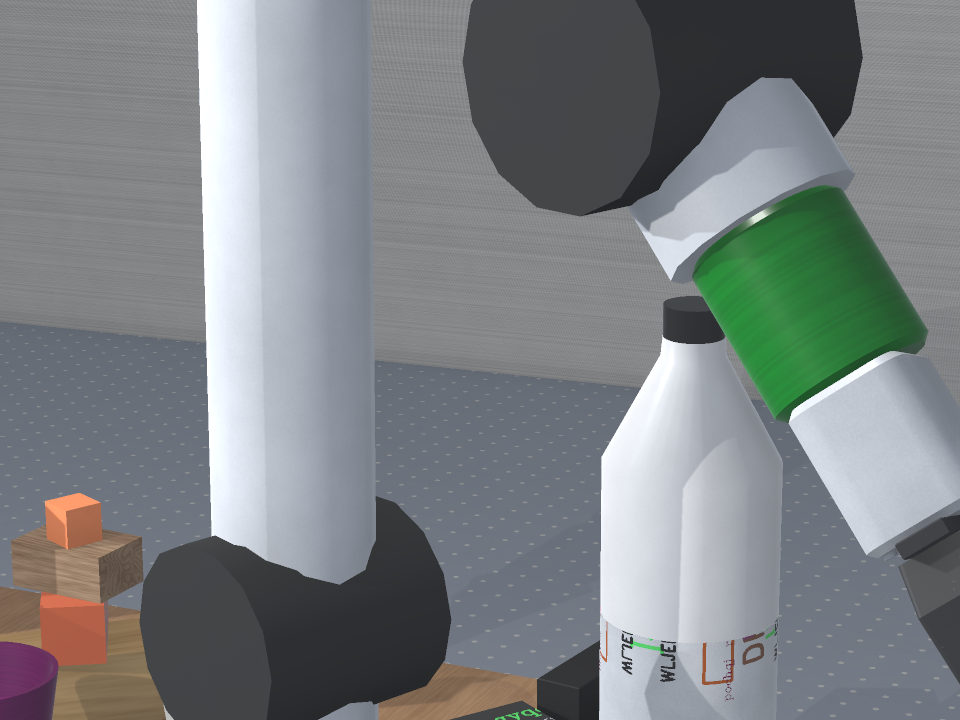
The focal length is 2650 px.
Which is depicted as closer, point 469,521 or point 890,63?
point 469,521

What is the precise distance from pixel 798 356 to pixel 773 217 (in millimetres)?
47

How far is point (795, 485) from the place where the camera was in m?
4.141

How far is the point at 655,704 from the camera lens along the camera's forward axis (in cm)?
127.8

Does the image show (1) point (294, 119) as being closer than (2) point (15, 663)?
Yes

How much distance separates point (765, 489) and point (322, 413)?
24.4cm

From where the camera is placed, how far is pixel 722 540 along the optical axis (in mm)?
1253

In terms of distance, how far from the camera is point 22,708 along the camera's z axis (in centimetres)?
140.7

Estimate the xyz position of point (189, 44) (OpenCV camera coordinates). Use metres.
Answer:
(-0.529, -0.575, 4.821)

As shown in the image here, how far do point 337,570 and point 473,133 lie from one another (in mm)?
3541

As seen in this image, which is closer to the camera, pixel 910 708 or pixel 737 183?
pixel 737 183

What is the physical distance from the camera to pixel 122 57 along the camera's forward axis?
4.879 m

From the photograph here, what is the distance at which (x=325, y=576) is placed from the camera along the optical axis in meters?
1.152

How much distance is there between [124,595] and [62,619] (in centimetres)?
219.3

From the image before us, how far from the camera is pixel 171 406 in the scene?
14.995 ft

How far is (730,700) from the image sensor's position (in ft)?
4.189

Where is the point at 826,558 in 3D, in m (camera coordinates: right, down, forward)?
(0.500, 0.287, 3.821)
